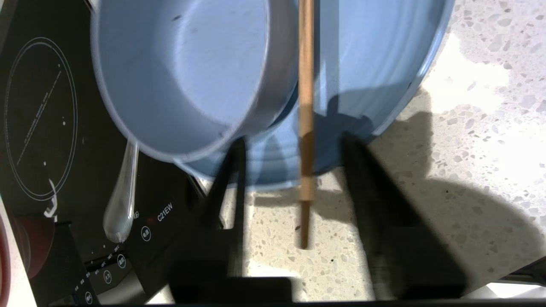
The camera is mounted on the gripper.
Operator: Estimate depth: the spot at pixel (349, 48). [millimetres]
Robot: 145 millimetres
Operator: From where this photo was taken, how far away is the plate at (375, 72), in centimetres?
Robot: 13.6 centimetres
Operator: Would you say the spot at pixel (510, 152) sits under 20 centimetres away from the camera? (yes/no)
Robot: Yes
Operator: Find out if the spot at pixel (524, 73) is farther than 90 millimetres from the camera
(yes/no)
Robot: Yes
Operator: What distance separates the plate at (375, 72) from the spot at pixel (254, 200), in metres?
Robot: 0.109 metres
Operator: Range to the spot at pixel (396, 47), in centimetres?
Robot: 12.8 centimetres
